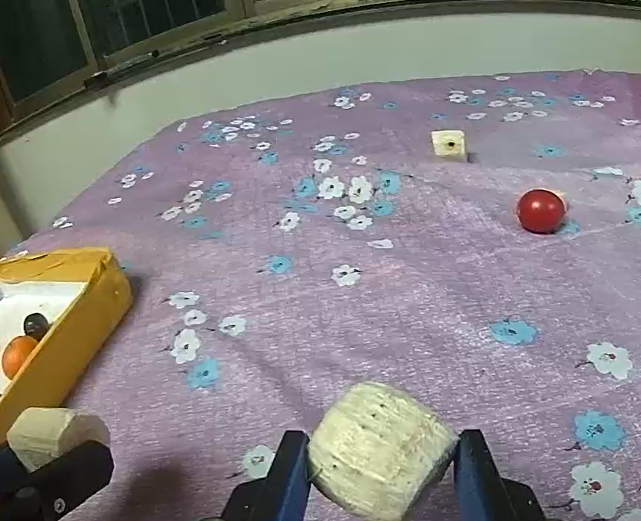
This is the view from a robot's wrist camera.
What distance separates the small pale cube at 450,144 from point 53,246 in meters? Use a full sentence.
The direct distance between the small pale cube at 450,144 and point 53,246 works out to 0.407 m.
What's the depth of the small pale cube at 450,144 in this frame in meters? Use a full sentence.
The camera is separated from the small pale cube at 450,144 by 0.359 m.
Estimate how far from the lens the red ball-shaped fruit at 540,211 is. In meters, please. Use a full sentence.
Measured from the camera, the red ball-shaped fruit at 540,211 is 0.261 m away.
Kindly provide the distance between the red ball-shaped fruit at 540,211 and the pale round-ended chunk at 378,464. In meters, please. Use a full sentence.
Measured point to point, the red ball-shaped fruit at 540,211 and the pale round-ended chunk at 378,464 are 0.221 m apart.
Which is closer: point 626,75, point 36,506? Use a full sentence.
Depth-wise, of point 626,75 and point 36,506, the nearer is point 36,506.
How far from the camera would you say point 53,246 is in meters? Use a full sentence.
In this image, the depth of point 53,246 is roughly 0.445 m.
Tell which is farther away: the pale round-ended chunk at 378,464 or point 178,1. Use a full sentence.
Comparing the pale round-ended chunk at 378,464 with point 178,1, the object at greater depth is point 178,1.
